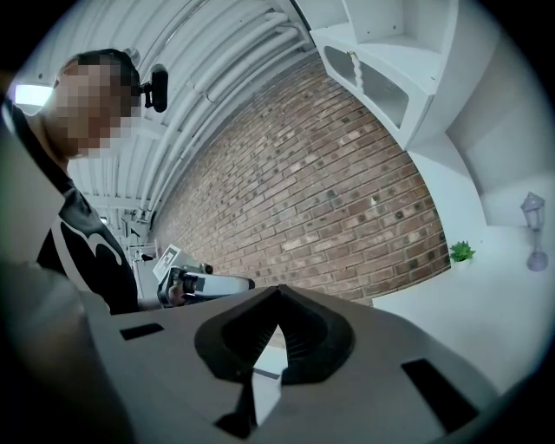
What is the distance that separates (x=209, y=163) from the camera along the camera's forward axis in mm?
1260

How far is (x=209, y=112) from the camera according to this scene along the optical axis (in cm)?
115.7

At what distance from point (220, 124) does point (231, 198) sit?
3.198ft

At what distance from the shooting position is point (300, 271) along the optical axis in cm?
71.6

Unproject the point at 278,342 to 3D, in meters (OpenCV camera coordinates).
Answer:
(0.006, 0.903, 0.759)

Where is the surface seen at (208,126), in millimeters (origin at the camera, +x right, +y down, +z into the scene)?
(-815, -1110, 1238)

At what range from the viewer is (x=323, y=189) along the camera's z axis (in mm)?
669

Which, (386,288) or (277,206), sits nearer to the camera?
(386,288)

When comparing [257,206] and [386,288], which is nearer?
[386,288]

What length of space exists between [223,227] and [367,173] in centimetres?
108.6

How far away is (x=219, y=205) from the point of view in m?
1.107

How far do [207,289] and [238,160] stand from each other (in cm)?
106.6

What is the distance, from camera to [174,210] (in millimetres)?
1743

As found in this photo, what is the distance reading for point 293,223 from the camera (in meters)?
0.752

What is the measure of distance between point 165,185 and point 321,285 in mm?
2443

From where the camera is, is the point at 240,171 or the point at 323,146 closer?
the point at 323,146

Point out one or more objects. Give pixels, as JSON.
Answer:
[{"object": "green plant", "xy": [461, 252]}, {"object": "pale lavender lantern", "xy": [536, 229]}]

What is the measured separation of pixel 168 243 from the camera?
1.889 meters
